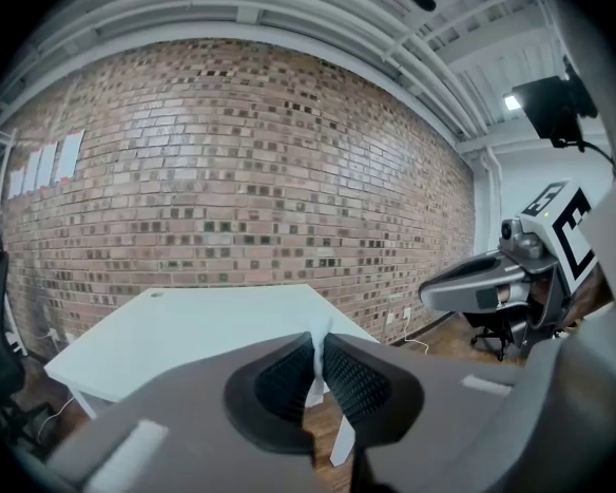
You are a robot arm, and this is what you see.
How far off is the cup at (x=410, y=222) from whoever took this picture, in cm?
Not found

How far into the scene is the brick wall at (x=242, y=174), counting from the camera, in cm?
About 70.4 cm

